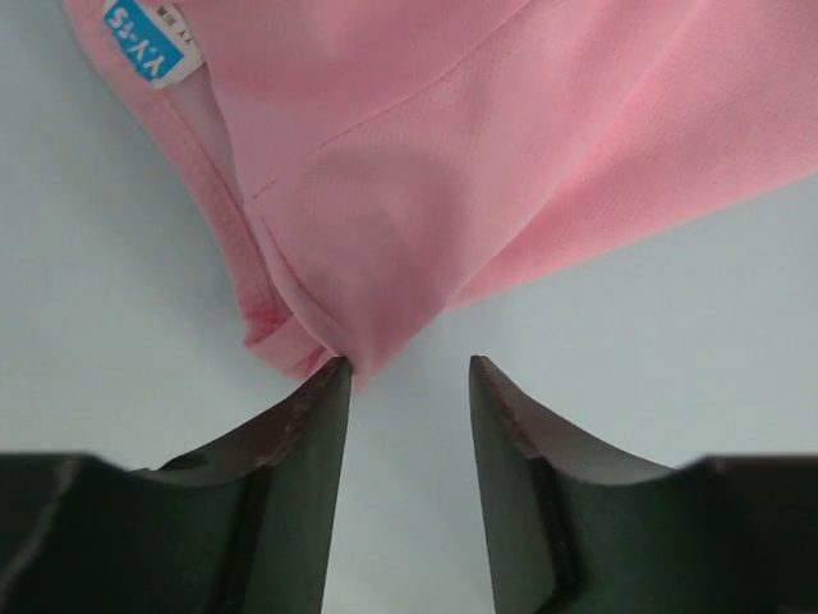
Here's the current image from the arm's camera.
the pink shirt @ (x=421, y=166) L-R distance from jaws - Right: 0.4 cm.
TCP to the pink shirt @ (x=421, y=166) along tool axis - 3.7 cm.
